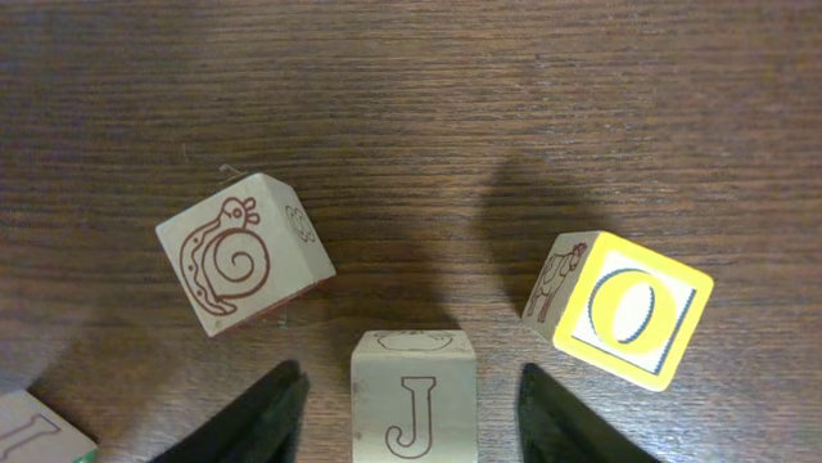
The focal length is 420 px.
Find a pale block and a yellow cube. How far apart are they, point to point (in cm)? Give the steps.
Pale block: pixel (244, 248), depth ≈ 10.1 cm
Yellow cube: pixel (618, 301), depth ≈ 9.9 cm
Offset across the image ≈ 9.1 cm
Depth offset = 10.1 - 9.9 = 0.2 cm
Distance = √(offset across the image² + depth offset²) = √(9.1² + 0.2²) = 9.1 cm
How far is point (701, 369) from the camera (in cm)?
12.8
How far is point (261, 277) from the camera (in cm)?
10.1
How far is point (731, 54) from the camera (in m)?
0.132
